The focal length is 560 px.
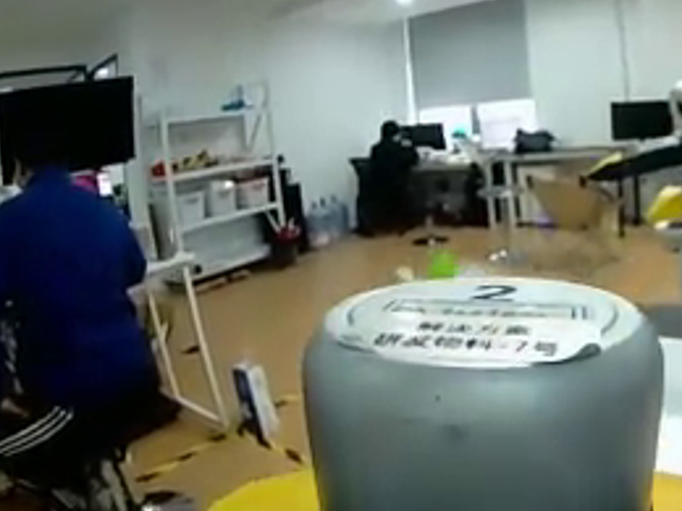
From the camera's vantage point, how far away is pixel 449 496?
0.218ft

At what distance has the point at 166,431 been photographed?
2292 millimetres

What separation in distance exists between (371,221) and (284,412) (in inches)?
145.57

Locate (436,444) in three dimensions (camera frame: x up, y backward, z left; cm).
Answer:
(-2.4, -6.7, -1.1)

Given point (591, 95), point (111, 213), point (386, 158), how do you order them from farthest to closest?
point (386, 158) > point (591, 95) > point (111, 213)

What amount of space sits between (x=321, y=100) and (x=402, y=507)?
5777 mm

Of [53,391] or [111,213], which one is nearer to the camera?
[53,391]

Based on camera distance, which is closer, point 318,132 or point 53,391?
point 53,391

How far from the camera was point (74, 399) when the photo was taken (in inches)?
53.59

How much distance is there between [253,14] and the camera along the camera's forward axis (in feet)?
16.647

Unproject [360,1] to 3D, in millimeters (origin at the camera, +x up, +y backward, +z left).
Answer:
(2474, -5069, -83)

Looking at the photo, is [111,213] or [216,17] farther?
[216,17]

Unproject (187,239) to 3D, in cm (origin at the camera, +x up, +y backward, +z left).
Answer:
(12.8, -483.2, 138.1)

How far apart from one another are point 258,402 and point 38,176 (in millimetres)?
1198

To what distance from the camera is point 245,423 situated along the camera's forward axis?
2294 mm

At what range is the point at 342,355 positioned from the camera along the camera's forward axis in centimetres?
7.7

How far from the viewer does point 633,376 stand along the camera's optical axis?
6.8 cm

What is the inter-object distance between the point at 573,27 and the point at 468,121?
4.932 ft

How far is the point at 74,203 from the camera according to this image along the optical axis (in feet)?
4.684

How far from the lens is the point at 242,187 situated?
5064mm

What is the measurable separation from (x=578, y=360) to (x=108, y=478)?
1.798 meters

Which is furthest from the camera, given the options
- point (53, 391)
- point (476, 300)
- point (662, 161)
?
point (53, 391)

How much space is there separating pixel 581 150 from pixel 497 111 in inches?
41.33
